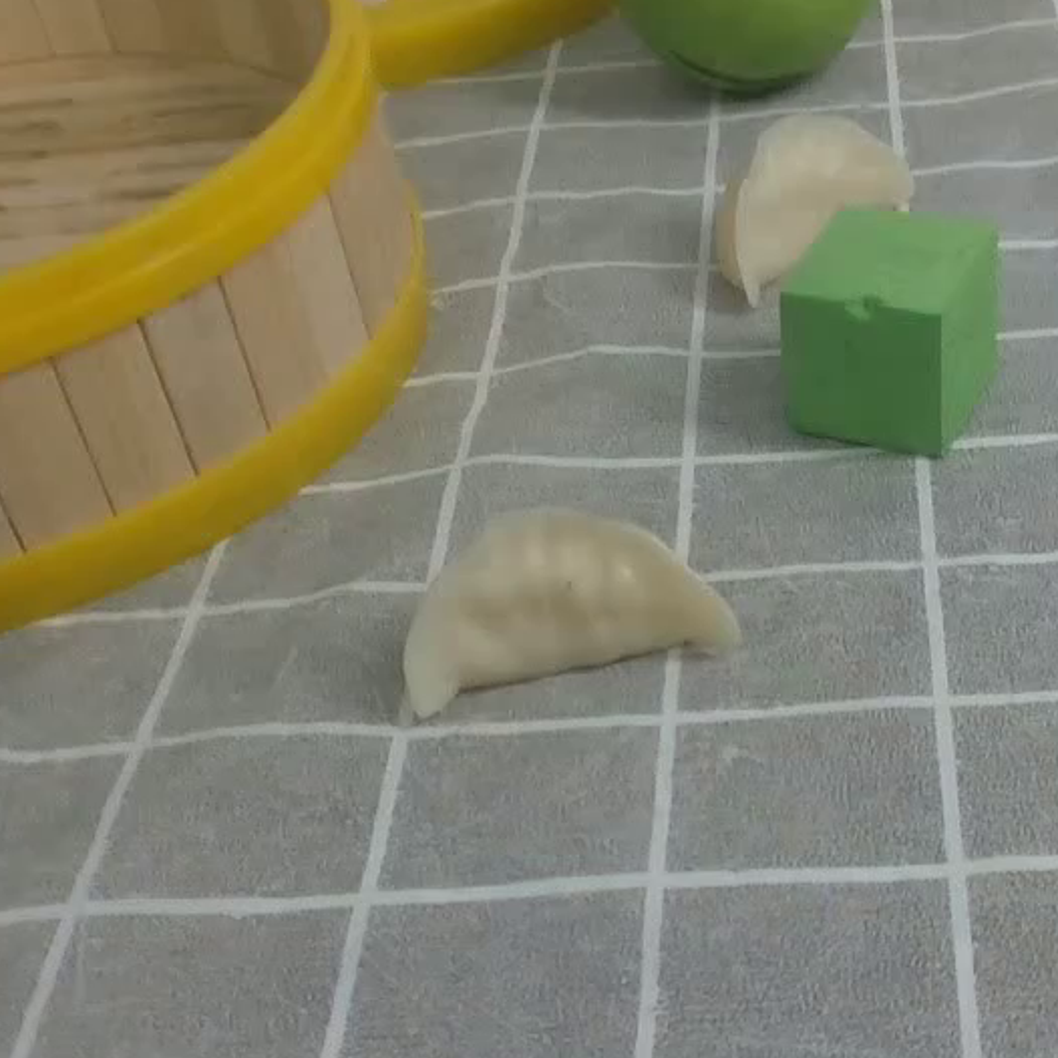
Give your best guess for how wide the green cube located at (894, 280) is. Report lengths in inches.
approx. 1.7 in
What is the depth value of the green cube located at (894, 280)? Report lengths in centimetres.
approx. 35.6 cm
